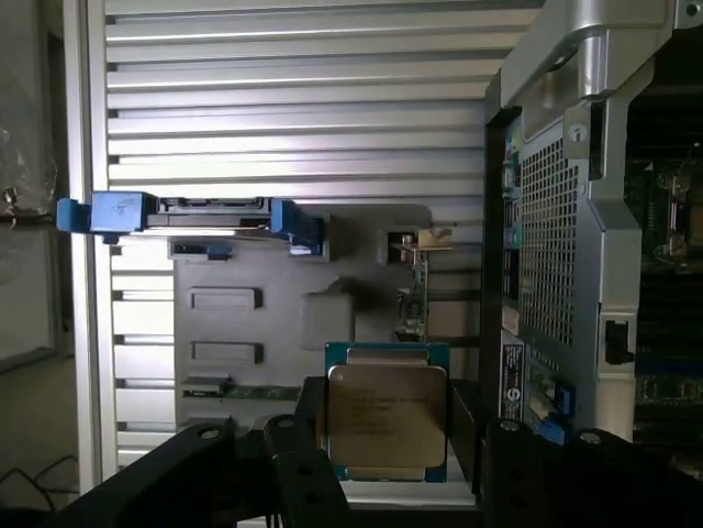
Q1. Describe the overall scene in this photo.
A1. A black gripper is holding a processor above a ribbed metallic work surface. Beneath it is a grey tray with slots holding computer parts, including one with bright blue ends. On the right is an open metal computer case with a mesh grille and circuitry visible inside.

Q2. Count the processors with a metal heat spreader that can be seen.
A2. One.

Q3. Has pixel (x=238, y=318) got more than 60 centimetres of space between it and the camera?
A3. no

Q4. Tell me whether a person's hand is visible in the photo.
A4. No, there isn't one.

